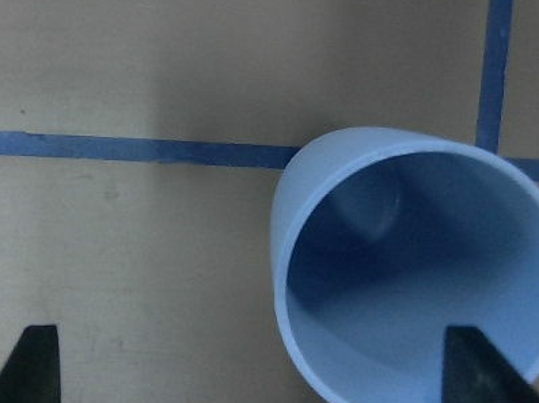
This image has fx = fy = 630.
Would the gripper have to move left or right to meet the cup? Right.
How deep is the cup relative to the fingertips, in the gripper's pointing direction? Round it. 4 in.
